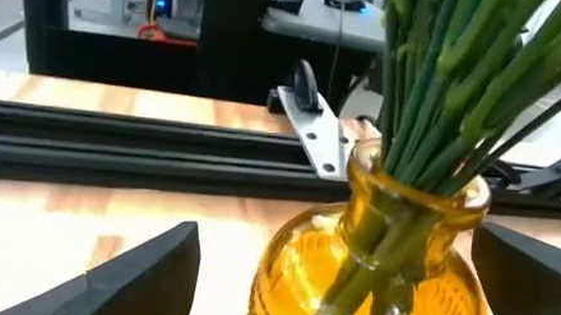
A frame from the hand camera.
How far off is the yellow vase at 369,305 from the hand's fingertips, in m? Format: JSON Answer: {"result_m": 0.027}
